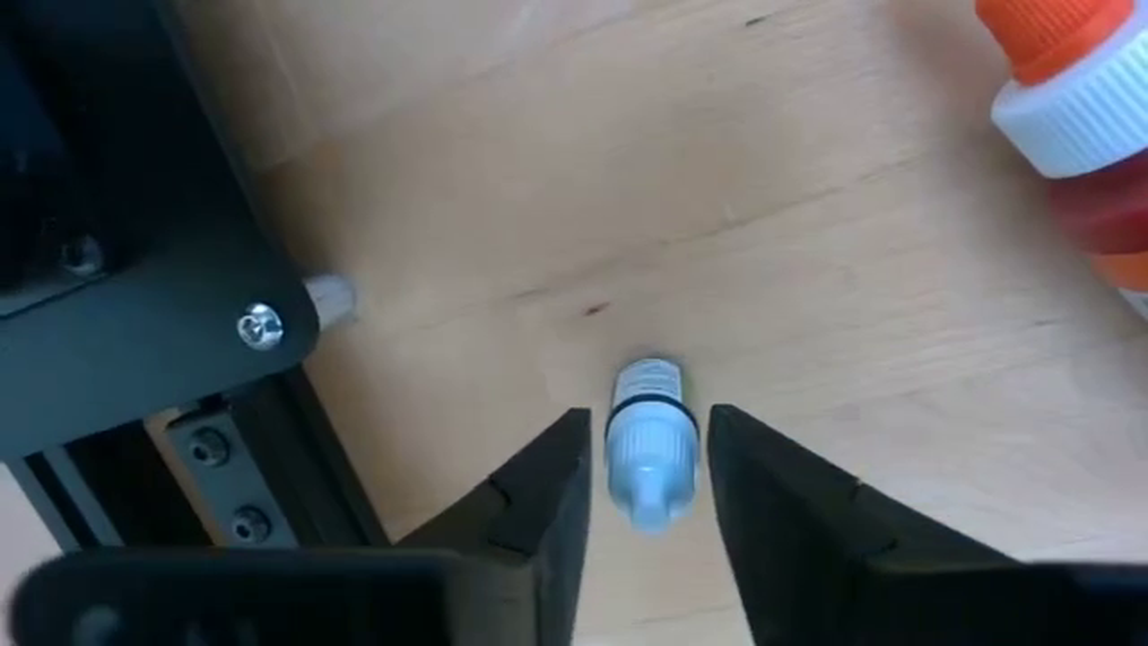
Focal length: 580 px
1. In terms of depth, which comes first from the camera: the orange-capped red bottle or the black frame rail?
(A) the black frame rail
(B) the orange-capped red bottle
B
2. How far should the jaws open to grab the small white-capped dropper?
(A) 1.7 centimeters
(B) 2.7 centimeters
A
